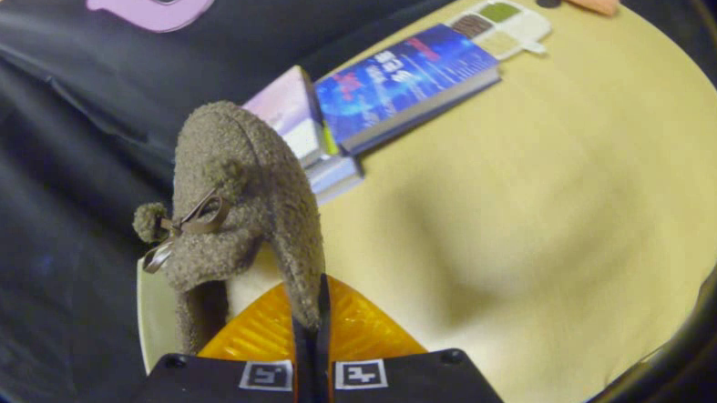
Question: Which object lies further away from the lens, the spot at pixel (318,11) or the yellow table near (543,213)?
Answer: spot at pixel (318,11)

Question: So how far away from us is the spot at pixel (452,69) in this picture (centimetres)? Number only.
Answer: 37.7

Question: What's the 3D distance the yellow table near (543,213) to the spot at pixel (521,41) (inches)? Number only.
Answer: 12.4

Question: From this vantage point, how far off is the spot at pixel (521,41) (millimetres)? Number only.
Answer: 362

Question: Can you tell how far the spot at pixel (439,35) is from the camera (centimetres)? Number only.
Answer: 42.6

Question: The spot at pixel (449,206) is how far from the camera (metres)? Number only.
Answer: 0.357

